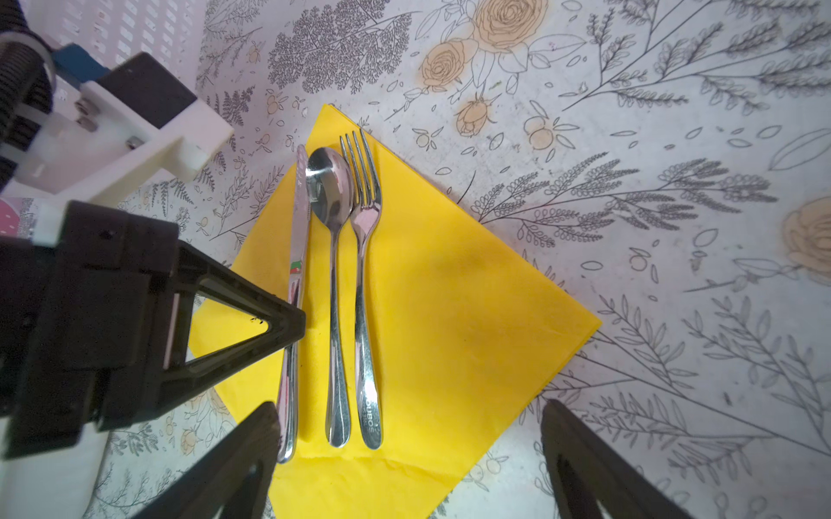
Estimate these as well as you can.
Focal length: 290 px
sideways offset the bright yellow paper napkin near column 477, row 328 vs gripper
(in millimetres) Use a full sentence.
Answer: With respect to the gripper tips, the lateral displacement of the bright yellow paper napkin is 34 mm to the right.
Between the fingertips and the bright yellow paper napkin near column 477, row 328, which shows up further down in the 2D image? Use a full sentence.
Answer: The fingertips are further down in the 2D image.
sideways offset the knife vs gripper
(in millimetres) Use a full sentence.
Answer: With respect to the gripper tips, the lateral displacement of the knife is 72 mm to the left.
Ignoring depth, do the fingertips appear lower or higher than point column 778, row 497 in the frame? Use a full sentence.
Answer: In the frame, the fingertips appear higher than point column 778, row 497.
